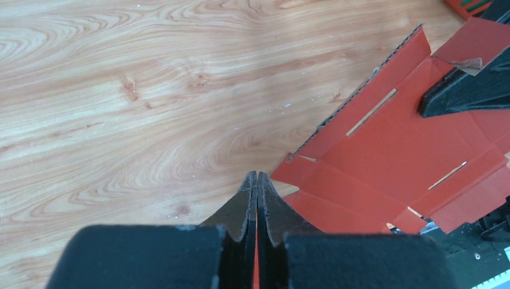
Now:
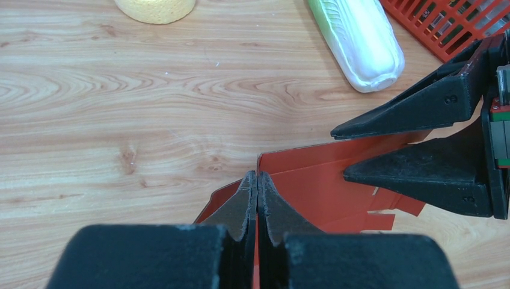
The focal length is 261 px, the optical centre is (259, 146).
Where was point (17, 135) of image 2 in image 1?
[31, 84]
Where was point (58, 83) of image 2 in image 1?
[45, 32]
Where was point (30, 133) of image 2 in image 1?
[41, 80]
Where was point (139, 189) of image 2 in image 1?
[146, 111]
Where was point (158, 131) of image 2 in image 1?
[147, 61]
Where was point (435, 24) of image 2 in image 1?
out of view
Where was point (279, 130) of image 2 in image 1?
[249, 43]
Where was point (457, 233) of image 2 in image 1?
hidden
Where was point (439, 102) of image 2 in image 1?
moved
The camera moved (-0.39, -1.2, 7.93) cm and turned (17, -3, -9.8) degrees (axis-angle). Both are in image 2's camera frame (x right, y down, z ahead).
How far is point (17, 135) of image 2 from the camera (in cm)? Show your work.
Same point in image 1: (31, 84)
Lens distortion: small
Without the rotation = (31, 84) rotated by (-17, 3, 9.8) degrees = (69, 130)
Disparity in x = 69 - 17 = 52 px
Pixels from centre = 69 - 259 = -190 px
Depth = (focal length * move right - pixels from centre * move ahead) / disparity = (261 * (-0.39) - (-190) * 7.93) / 52 = (-101.79 - (-1506.7)) / 52 = 1404.91 / 52 = 27.0 cm
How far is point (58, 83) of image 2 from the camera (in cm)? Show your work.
Same point in image 1: (45, 32)
Lens distortion: small
Without the rotation = (45, 32) rotated by (-17, 3, 9.8) degrees = (98, 90)
Disparity in x = 98 - 58 = 40 px
Pixels from centre = 98 - 259 = -161 px
Depth = (focal length * move right - pixels from centre * move ahead) / disparity = (261 * (-0.39) - (-161) * 7.93) / 40 = (-101.79 - (-1276.73)) / 40 = 1174.94 / 40 = 29.4 cm
